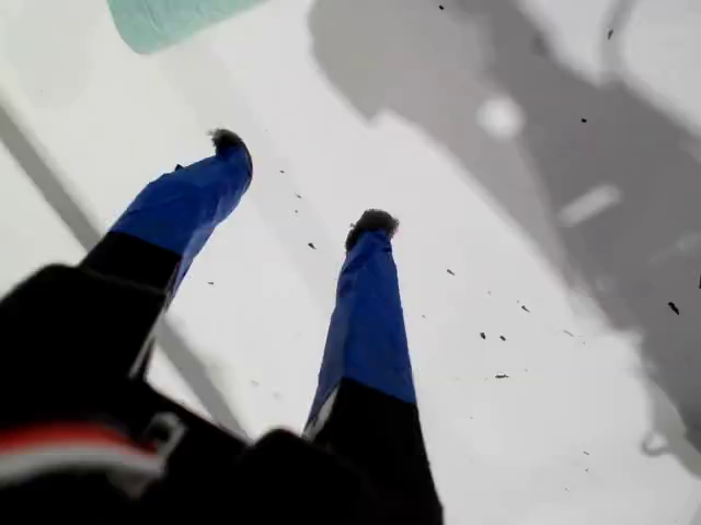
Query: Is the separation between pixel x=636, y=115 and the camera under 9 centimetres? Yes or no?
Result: no
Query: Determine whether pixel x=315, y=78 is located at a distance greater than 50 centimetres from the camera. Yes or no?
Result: no
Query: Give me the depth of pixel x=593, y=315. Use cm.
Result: ~21.9 centimetres
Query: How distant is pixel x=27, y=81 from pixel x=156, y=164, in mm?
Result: ~80 millimetres
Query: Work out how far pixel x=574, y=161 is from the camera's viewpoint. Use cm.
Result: ~18.5 centimetres
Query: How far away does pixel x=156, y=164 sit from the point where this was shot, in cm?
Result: ~27.3 centimetres
